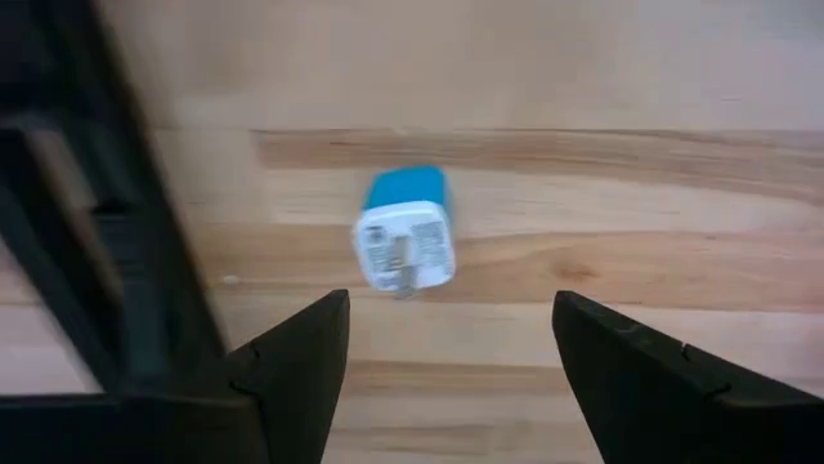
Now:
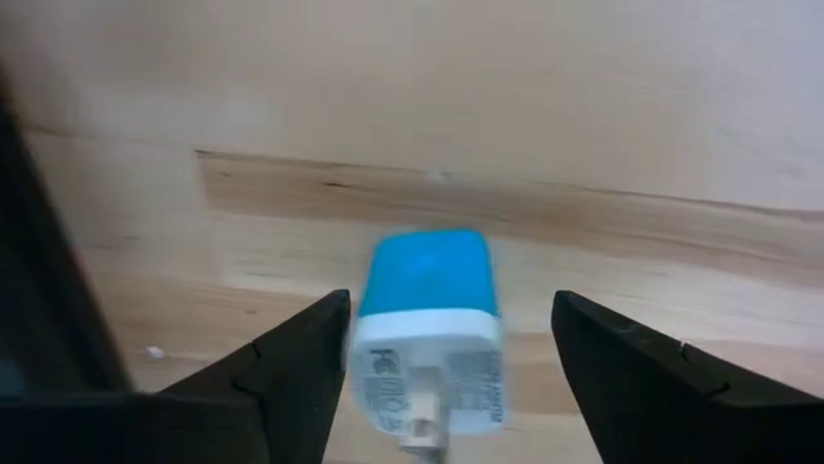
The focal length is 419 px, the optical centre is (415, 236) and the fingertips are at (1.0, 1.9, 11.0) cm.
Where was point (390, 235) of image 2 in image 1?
[379, 173]
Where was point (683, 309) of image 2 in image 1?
[578, 209]
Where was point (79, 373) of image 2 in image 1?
[192, 301]
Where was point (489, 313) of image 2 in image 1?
[437, 203]
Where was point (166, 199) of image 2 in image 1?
[234, 165]
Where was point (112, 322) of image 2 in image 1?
[200, 260]
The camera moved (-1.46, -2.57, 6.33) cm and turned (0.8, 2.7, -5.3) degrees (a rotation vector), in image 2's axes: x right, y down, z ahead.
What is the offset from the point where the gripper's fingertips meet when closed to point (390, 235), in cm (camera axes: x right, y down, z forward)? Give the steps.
Same point in image 1: (379, 173)
Lens distortion: small
Without the rotation = (379, 173) rotated by (-0.8, -2.7, 5.3) degrees = (365, 175)
Disparity in y = 175 − 235 = -60 px
Pixels from centre = 175 − 236 = -61 px
Depth = (focal length × move down − pixels from centre × move ahead) / disparity = (419 × (-2.57) − (-61) × 6.33) / (-60) = (-1076.83 − (-386.13)) / (-60) = -690.7 / (-60) = 11.5 cm
Right of the camera = (x − centre x) × depth / focal length = (390 − 415) × 11.5 / 419 = -0.7 cm
Down from the camera = (y − centre y) × depth / focal length = (235 − 236) × 11.5 / 419 = 0.0 cm
Offset = (right, down, depth) − fingertips = (-0.7, 0.0, 11.5) − (1.0, 1.9, 11.0) = (-1.7, -1.9, 0.5) cm
Between the fingers? maybe
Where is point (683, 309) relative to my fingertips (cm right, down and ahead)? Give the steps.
Same point in image 1: (578, 209)
Lens distortion: small
Without the rotation = (578, 209) rotated by (-0.8, -2.7, 5.3) degrees = (557, 229)
Disparity in x = 557 − 683 = -126 px
Pixels from centre = 557 − 415 = 142 px
Depth = (focal length × move right − pixels from centre × move ahead) / disparity = (419 × (-1.46) − 142 × 6.33) / (-126) = (-611.74 − 898.86) / (-126) = -1510.6 / (-126) = 12.0 cm
Right of the camera = (x − centre x) × depth / focal length = (683 − 415) × 12.0 / 419 = 7.7 cm
Down from the camera = (y − centre y) × depth / focal length = (309 − 236) × 12.0 / 419 = 2.1 cm
Offset = (right, down, depth) − fingertips = (7.7, 2.1, 12.0) − (1.0, 1.9, 11.0) = (6.7, 0.2, 1.0) cm
Between the fingers? no
